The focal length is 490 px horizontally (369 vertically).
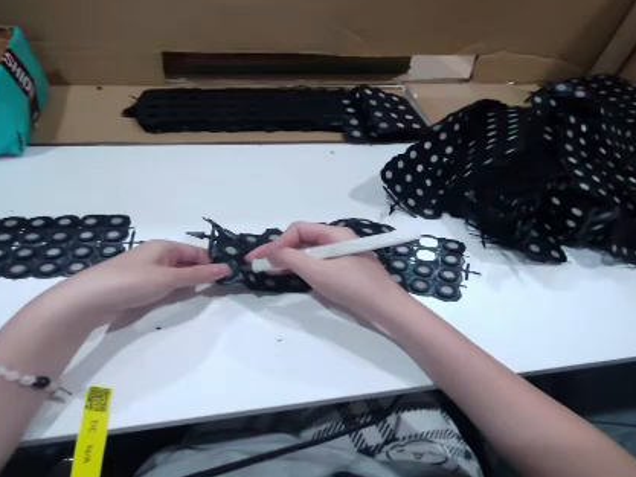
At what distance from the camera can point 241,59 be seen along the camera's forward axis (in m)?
0.719

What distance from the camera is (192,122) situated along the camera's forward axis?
60.0cm

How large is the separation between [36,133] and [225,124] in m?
0.223

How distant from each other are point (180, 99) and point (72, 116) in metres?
0.137

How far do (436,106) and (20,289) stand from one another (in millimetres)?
622

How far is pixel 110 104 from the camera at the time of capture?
0.637 metres

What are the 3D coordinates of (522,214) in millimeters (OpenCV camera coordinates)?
(185, -29, 448)

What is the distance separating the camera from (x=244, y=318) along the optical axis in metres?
0.396

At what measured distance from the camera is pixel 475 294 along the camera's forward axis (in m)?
0.441

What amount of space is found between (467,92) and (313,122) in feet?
1.003

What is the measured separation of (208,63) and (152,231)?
16.15 inches

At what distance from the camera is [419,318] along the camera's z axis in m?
0.339

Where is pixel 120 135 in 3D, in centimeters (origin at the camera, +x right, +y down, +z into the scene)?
(-24.1, -16.8, 59.9)

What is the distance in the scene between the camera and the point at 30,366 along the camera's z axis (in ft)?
0.964

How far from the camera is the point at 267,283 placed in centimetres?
41.6

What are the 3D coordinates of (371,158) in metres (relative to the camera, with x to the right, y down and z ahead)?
(0.066, -0.132, 0.607)

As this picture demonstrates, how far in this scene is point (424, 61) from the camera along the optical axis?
2.657ft
